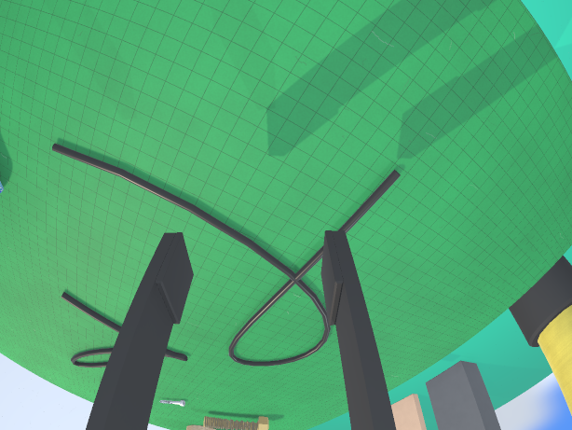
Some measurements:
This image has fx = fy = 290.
Prompt: Can you measure the bolt at <168, 401> to the spot at <193, 355>, in centimeters? Just the number.
Response: 13.6

Prompt: Estimate the distance that separates the spot at <360, 69> and the spot at <264, 329>. Use centimeters. Just the number.
Response: 16.7

Prompt: dist the spot at <409, 234> to the spot at <87, 335>, in centimeters? Just the number.
Response: 27.1

Prompt: what depth is the bolt at <168, 401> at
Use centimeters. Just the number.
Response: 27.8

Prompt: camera to the spot at <264, 329> distance pls
Use centimeters. Just the number.
Response: 19.0

Prompt: How far is the spot at <491, 155> from me, looking through this camera, in centimeters? Just the number.
Response: 11.9

Prompt: distance camera the spot at <87, 335>
Use centimeters. Just the number.
Response: 20.8

